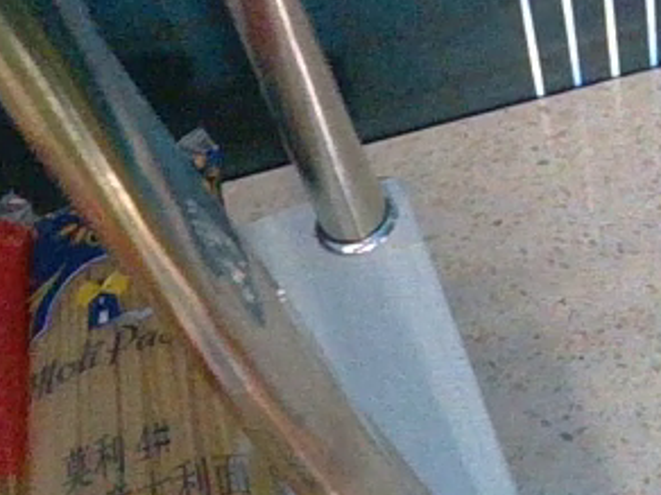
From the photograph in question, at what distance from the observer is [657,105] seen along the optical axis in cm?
40.6

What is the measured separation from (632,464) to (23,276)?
225 millimetres

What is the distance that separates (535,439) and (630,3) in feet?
0.68

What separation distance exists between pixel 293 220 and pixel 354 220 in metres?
0.03

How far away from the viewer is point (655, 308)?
337 millimetres

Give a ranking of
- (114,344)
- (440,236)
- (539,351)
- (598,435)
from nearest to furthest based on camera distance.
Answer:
1. (114,344)
2. (598,435)
3. (539,351)
4. (440,236)

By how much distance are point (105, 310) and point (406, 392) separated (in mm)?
101

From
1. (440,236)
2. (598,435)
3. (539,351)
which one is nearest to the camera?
(598,435)

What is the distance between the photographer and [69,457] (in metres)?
0.26

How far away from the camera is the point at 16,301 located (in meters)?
0.31

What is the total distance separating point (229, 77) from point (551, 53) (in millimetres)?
152

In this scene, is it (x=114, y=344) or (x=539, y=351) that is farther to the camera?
(x=539, y=351)

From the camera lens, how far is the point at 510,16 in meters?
0.40

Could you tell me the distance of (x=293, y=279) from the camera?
12.36 inches

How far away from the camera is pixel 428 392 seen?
0.879ft

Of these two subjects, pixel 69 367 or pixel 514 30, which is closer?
pixel 69 367

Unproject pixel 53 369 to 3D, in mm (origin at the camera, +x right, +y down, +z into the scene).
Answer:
(-88, 39, 284)

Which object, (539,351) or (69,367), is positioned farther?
(539,351)

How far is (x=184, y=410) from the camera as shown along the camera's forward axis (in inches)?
10.12

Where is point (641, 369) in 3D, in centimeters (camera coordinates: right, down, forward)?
(11.5, 4.5, 32.2)

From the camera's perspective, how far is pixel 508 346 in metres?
0.35

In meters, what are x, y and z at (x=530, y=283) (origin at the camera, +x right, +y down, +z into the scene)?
(0.083, 0.015, 0.363)

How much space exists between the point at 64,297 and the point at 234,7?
0.373 ft
